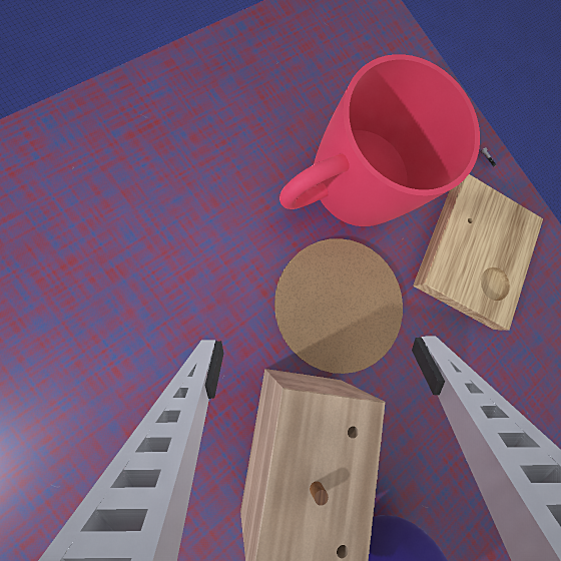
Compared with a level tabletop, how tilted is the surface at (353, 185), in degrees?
89
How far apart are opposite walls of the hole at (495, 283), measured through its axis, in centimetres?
2.5
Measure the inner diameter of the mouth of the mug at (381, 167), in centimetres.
7.6
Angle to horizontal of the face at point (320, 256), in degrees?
0
